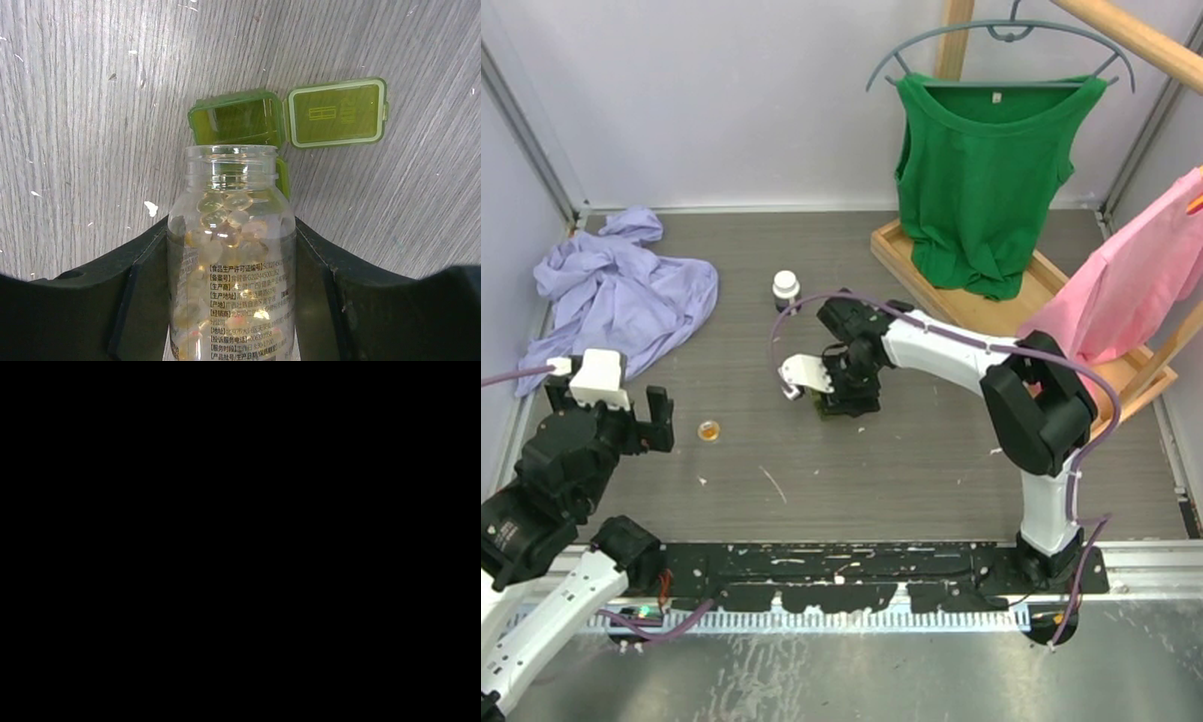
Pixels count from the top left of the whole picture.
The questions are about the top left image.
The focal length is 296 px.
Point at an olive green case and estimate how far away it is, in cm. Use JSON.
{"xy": [237, 121], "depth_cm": 12.9}
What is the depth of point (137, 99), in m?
0.141
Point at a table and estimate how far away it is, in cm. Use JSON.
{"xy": [76, 113], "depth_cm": 14.2}
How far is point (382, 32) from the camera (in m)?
0.135
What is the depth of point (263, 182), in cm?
10.9
